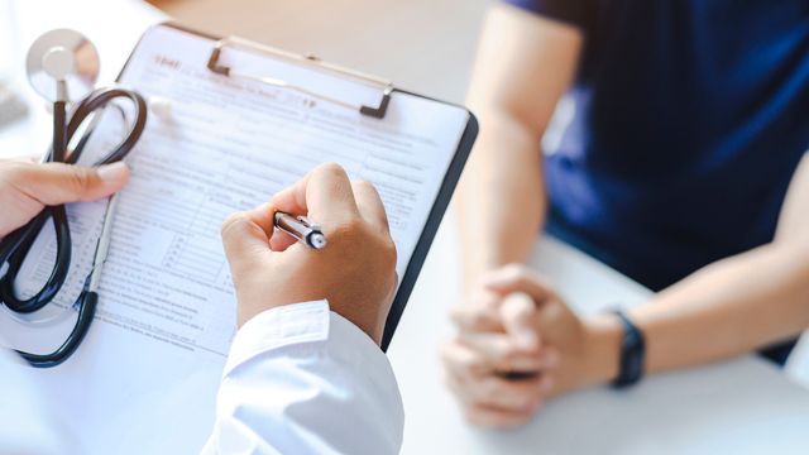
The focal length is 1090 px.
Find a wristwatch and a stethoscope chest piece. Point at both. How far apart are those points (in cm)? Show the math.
Wristwatch: at (630, 353), depth ~ 75.8 cm
Stethoscope chest piece: at (62, 66), depth ~ 72.1 cm
Offset in the image plane ~ 43.1 cm
Depth offset = 75.8 - 72.1 = 3.7 cm
Straight-line distance = sqrt(offset in the image plane**2 + depth offset**2) = sqrt(43.1**2 + 3.7**2) = 43.3 cm
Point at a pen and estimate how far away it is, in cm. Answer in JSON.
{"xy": [301, 229], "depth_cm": 58.0}
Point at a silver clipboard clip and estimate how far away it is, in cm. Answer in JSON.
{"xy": [305, 62], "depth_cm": 69.6}
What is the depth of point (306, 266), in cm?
58.0
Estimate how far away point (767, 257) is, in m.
0.814
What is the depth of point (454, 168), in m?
0.659
